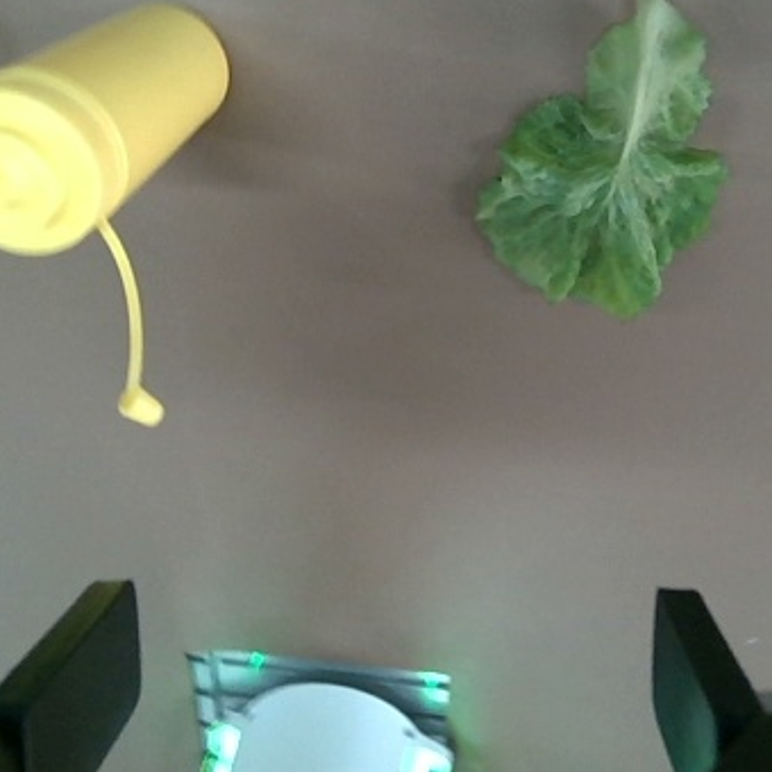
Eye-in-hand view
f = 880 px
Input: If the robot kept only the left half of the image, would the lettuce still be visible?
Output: no
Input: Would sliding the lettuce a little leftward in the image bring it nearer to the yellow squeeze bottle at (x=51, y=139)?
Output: yes
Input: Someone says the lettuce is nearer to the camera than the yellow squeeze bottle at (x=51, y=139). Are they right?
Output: no
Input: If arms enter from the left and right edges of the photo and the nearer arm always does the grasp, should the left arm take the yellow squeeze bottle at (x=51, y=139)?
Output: yes
